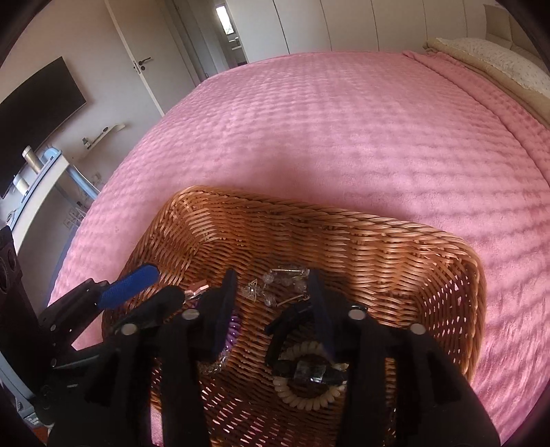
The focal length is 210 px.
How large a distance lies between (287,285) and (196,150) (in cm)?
33.0

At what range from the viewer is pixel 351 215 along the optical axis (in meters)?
0.14

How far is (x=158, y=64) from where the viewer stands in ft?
4.88

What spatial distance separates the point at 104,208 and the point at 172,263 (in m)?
0.35

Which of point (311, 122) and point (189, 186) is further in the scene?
point (311, 122)

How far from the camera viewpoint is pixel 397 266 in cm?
13.9

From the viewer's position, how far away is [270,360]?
4.32 inches

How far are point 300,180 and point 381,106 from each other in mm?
265

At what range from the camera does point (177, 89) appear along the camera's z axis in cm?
187.8

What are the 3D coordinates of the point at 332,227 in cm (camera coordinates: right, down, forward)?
(4.3, 0.3, 15.1)

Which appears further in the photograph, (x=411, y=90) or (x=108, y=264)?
(x=411, y=90)

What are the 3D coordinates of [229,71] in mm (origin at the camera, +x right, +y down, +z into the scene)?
(-232, -795, 884)

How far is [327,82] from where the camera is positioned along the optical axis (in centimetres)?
45.9

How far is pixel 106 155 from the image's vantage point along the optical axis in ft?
4.11

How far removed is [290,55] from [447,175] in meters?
0.99

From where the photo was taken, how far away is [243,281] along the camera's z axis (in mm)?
188

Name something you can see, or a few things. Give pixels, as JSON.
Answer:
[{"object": "beaded bracelet", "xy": [282, 280]}]
